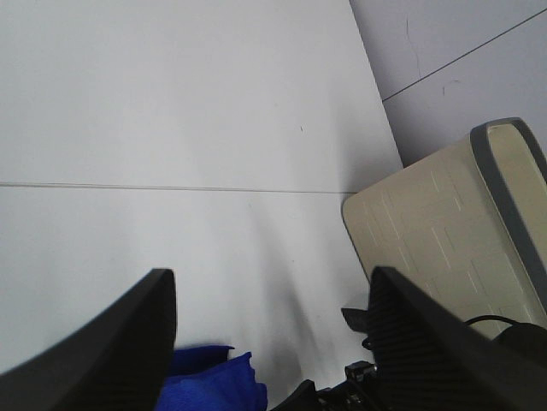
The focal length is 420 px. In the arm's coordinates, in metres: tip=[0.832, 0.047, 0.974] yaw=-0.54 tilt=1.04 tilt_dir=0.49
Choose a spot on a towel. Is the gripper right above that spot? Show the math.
Towel: pixel (214, 377)
Where the gripper would land: (19, 356)
Offset right in the image ≈ 0.133 m
Offset up in the image ≈ -0.009 m
Image right, in the arm's axes = (cos(yaw), sin(yaw)) = (cos(-0.54), sin(-0.54)) = (0.858, -0.514)
Image up, in the arm's axes = (-sin(yaw), cos(yaw)) = (0.514, 0.858)
Move = offset right × image right + offset up × image up = 0.133 × (0.858, -0.514) + (-0.009) × (0.514, 0.858) = (0.109, -0.076) m
New position = tip + move = (0.832, 0.047) + (0.109, -0.076) = (0.941, -0.029) m
Length of the move = √(0.109² + (-0.076)²) = 0.133 m
Lined up (within 0.02 m)? 0.133 ≥ 0.02, so no
